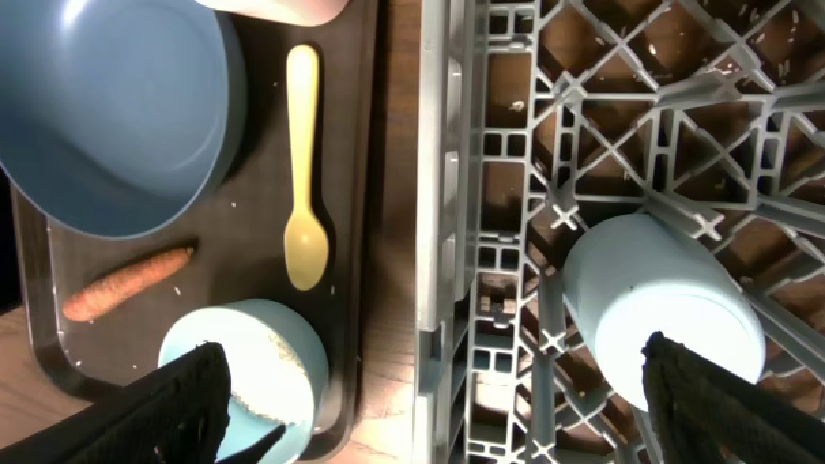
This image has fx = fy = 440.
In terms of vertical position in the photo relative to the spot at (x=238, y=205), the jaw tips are further down.
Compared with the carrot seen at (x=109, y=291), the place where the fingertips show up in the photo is lower.
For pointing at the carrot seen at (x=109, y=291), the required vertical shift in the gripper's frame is down.
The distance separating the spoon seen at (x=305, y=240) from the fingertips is 222 mm.
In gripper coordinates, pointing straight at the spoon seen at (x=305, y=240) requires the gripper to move down.
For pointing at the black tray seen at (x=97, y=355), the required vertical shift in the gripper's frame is down.
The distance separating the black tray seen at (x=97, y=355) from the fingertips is 410 mm.
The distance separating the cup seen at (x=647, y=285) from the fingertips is 105 mm.
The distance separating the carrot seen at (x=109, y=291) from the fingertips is 337 mm.
